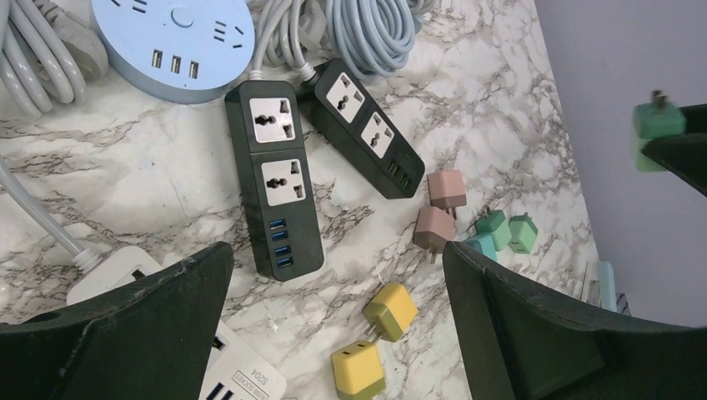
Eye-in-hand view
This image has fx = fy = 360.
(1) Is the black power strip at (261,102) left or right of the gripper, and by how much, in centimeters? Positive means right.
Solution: -6.6
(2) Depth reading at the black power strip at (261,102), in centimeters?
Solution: 27.9
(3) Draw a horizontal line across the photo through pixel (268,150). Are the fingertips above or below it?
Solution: below
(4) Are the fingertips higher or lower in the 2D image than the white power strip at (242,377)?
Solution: higher
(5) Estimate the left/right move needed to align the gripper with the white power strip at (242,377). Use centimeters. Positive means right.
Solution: -7.6
